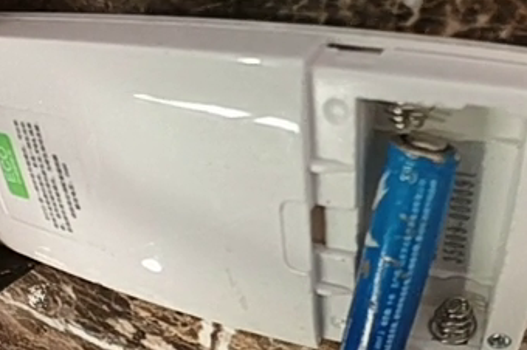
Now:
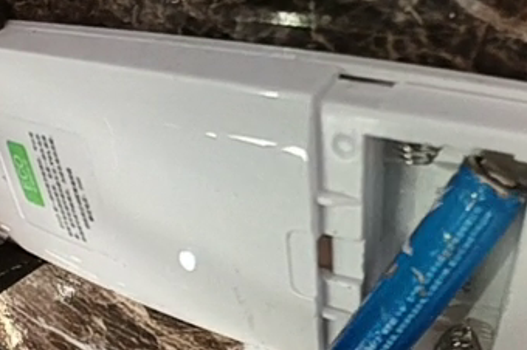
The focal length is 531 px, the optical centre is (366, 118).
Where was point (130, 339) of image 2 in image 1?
[101, 308]
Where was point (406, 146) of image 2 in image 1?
moved
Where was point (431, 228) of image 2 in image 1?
moved
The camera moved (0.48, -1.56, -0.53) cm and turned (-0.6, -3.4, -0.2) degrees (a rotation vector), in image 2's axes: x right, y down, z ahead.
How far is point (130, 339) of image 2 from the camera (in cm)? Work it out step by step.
Same point in image 1: (101, 308)
Lens distortion: too large to triangulate
Depth ≈ 14.4 cm
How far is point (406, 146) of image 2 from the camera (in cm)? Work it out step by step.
Same point in image 1: it moved, so can't triangulate
Depth ≈ 6.9 cm
